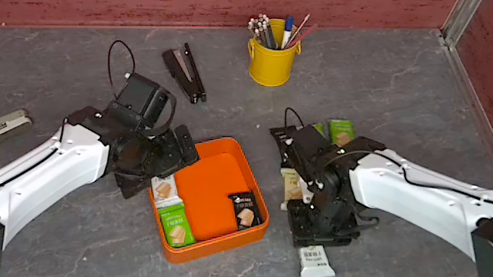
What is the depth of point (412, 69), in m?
1.17
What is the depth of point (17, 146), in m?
1.03
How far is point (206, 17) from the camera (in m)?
1.25
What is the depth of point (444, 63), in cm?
121.2
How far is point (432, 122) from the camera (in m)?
1.08
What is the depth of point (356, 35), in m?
1.24
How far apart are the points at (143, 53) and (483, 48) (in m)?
0.76
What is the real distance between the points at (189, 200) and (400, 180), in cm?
44.1
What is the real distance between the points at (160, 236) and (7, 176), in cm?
40.8
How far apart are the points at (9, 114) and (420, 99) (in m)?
0.86
